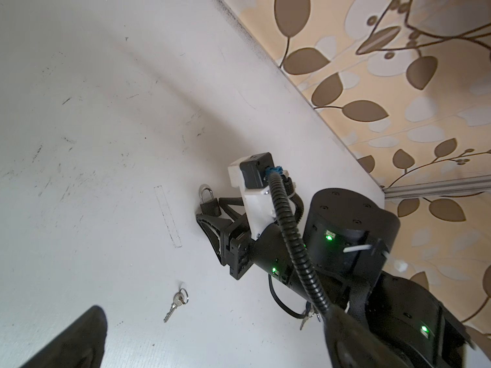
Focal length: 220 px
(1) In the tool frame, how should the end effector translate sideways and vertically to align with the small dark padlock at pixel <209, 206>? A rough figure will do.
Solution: Left by 0.01 meters, then down by 0.08 meters.
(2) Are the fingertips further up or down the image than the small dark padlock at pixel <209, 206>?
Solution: Down.
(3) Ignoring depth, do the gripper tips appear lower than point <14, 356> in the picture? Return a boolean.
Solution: False.
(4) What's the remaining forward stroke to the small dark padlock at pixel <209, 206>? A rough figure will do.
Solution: 0.24 meters.
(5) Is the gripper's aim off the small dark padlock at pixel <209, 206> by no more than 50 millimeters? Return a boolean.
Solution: False
